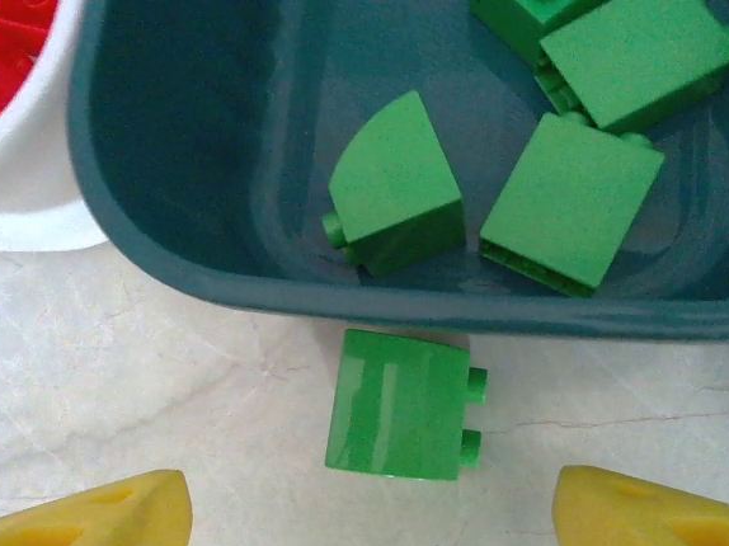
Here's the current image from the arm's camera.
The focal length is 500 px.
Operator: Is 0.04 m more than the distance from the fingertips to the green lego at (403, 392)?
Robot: Yes
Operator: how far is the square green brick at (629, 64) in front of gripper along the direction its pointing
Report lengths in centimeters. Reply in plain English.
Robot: The along-axis distance from the fingertips to the square green brick at (629, 64) works out to 7.5 cm.
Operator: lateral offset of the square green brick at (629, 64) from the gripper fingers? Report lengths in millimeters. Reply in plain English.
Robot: Laterally, the square green brick at (629, 64) lies away from the gripper tips by 67 mm right.
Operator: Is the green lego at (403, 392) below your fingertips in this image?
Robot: No.
